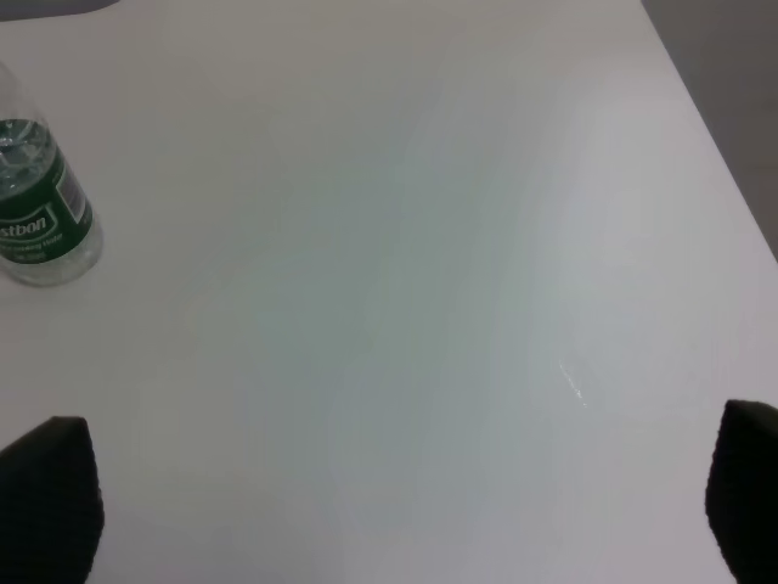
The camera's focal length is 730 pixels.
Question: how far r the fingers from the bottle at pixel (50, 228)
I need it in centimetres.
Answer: 30.6

